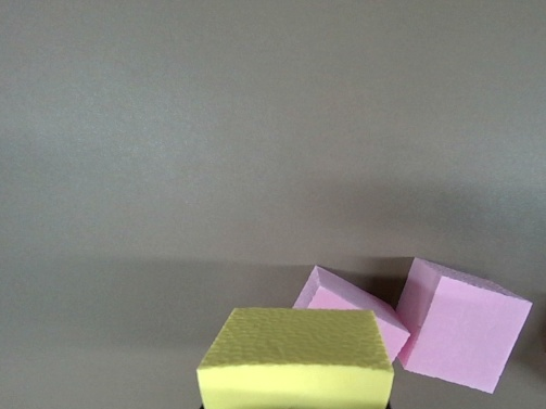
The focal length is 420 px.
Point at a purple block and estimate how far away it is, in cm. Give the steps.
Position in the image: (465, 320)
Edges: (398, 309), (512, 346)
Apparent span = sqrt((512 - 398)^2 + (346 - 309)^2) = 120 px
True span: about 7.6 cm
Depth = focal length * true span / apparent span = 420 * 7.6 / 120 = 26.6 cm
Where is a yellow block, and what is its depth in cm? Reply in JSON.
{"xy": [295, 380], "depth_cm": 12.8}
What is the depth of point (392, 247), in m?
0.301
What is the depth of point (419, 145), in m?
0.287
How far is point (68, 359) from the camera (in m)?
0.307
